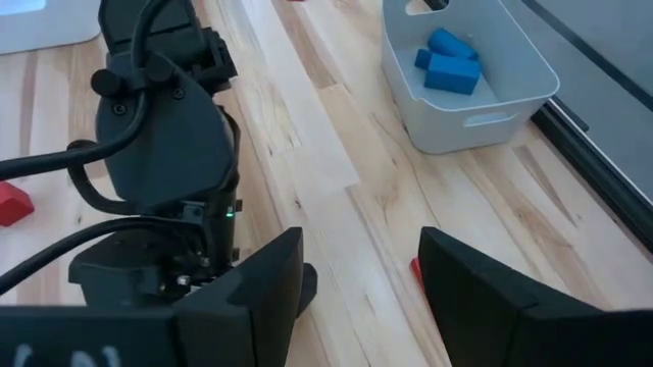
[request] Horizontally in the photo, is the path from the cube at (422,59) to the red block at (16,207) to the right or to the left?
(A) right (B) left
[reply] (B) left
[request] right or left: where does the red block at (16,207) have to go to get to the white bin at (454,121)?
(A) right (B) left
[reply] (A) right
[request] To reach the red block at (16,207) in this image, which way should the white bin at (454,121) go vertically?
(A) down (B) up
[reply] (A) down
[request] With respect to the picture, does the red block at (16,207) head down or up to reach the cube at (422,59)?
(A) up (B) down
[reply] (A) up
